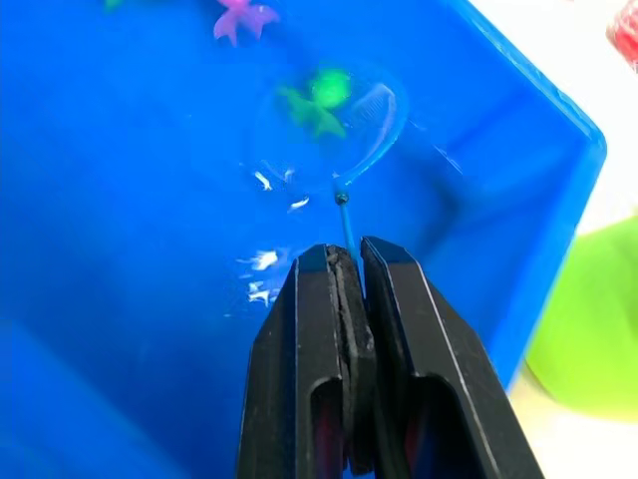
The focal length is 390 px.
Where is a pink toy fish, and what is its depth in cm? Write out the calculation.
Position in the image: (233, 15)
Endpoints: (216, 22), (270, 22)
Span in pixels = 270 - 216 = 54 px
True span ≈ 2.5 cm
Depth = focal length · true span / span in pixels = 390 · 2.5 / 54 = 18.1 cm
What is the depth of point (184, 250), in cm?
15.4
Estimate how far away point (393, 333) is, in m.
0.062
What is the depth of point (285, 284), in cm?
7.1
